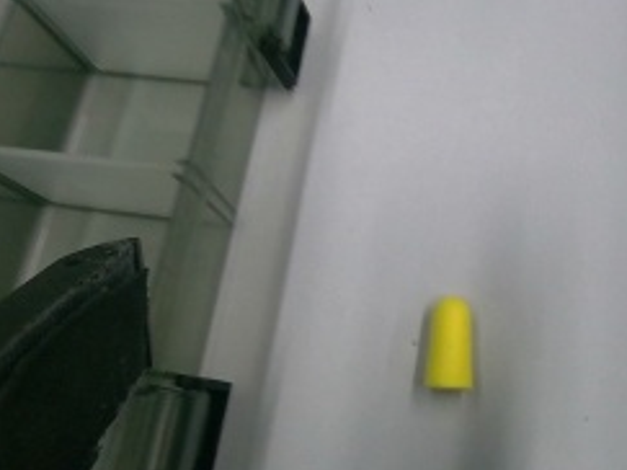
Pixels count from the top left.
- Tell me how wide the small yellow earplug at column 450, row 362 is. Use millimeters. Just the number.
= 11
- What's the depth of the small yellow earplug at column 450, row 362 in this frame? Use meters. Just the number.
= 0.144
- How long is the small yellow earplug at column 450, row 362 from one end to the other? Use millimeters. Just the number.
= 24
